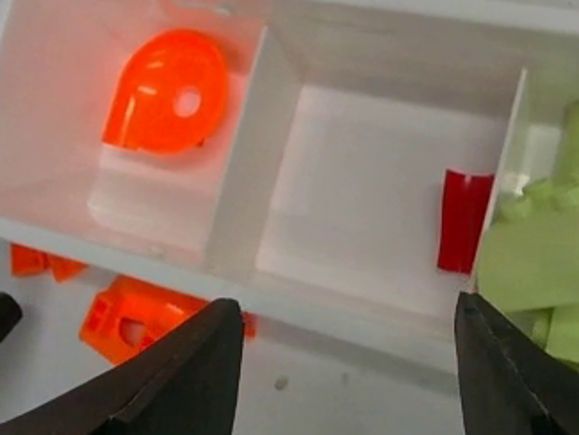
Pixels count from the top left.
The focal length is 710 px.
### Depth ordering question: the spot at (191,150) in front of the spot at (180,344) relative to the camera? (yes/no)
no

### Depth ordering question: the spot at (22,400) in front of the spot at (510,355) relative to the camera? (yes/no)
no

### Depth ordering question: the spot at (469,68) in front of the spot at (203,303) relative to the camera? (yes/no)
yes

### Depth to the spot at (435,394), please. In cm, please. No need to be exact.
24

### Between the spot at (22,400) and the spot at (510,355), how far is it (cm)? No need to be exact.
25

